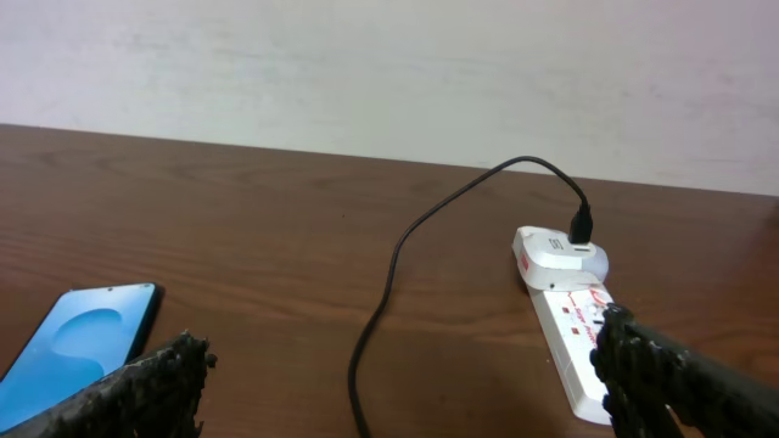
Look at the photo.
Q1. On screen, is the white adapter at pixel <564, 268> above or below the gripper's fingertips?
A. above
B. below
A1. A

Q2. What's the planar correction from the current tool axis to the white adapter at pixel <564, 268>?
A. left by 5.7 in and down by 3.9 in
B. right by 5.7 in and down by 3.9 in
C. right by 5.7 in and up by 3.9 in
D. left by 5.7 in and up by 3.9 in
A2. B

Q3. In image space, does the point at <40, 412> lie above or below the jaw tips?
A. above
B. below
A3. B

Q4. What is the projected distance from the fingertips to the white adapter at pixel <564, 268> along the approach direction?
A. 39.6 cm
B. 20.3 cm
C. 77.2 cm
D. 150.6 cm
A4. B

